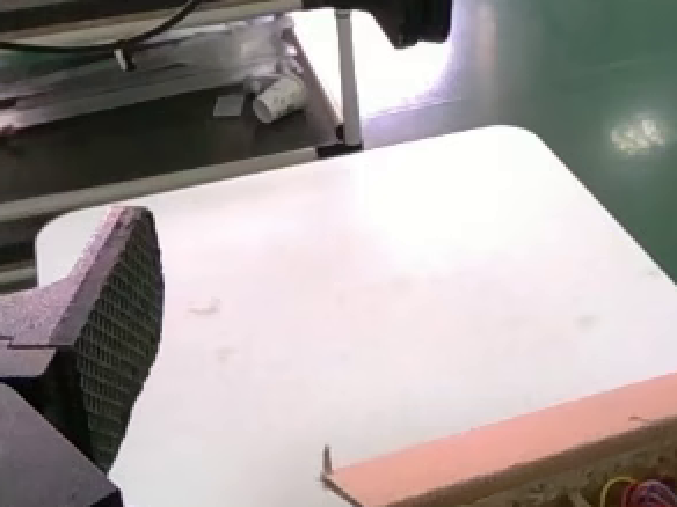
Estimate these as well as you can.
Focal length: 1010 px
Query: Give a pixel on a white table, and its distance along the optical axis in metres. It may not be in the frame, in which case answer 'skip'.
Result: (351, 288), 1.001 m
